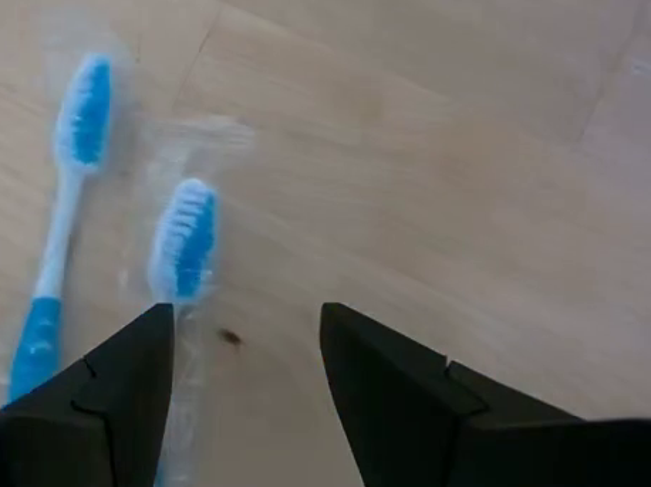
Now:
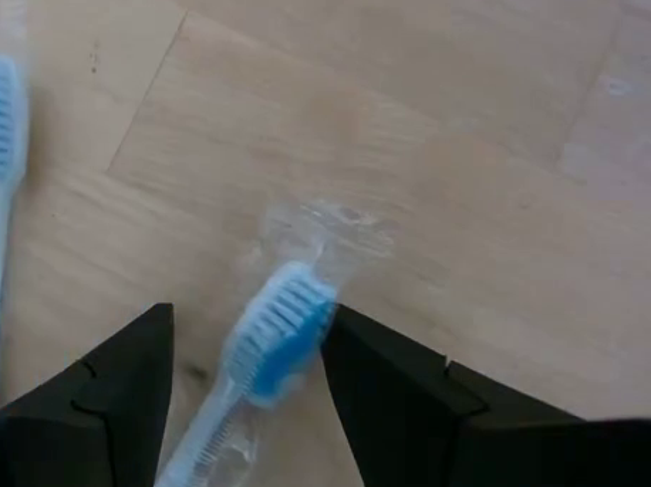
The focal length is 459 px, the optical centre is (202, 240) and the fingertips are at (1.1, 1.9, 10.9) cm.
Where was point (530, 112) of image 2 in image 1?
[551, 95]
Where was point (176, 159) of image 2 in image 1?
[214, 141]
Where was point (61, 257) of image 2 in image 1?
[111, 234]
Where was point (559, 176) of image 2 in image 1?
[577, 157]
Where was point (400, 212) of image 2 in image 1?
[419, 189]
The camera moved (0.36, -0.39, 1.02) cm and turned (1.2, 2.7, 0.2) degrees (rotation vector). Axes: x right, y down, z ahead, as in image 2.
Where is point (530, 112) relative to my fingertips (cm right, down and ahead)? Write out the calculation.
Match in image 1: (551, 95)
Lens distortion: small
With the camera's turn undone = (551, 95) rotated by (-1.2, -2.7, -0.2) degrees = (516, 109)
Parallax in x = 516 - 530 = -14 px
Pixels from centre = 516 - 202 = 314 px
Depth = (focal length * move right - pixels from centre * move ahead) / parallax = (459 * 0.36 - 314 * 1.02) / (-14) = (165.24 - 320.28) / (-14) = -155.04 / (-14) = 11.1 cm
Right of the camera = (x - centre x) * depth / focal length = (530 - 202) * 11.1 / 459 = 7.9 cm
Down from the camera = (y - centre y) * depth / focal length = (112 - 240) * 11.1 / 459 = -3.1 cm
Offset = (right, down, depth) - fingertips = (7.9, -3.1, 11.1) - (1.1, 1.9, 10.9) = (6.8, -5.0, 0.2) cm
Between the fingers? no
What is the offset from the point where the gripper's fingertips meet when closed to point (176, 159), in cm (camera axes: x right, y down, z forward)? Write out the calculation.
Match in image 1: (214, 141)
Lens distortion: small
With the camera's turn undone = (214, 141) rotated by (-1.2, -2.7, -0.2) degrees = (192, 151)
Parallax in x = 192 - 176 = 16 px
Pixels from centre = 192 - 202 = -10 px
Depth = (focal length * move right - pixels from centre * move ahead) / parallax = (459 * 0.36 - (-10) * 1.02) / 16 = (165.24 - (-10.2)) / 16 = 175.44 / 16 = 11.0 cm
Right of the camera = (x - centre x) * depth / focal length = (176 - 202) * 11.0 / 459 = -0.6 cm
Down from the camera = (y - centre y) * depth / focal length = (159 - 240) * 11.0 / 459 = -1.9 cm
Offset = (right, down, depth) - fingertips = (-0.6, -1.9, 11.0) - (1.1, 1.9, 10.9) = (-1.7, -3.8, 0.1) cm
Between the fingers? no
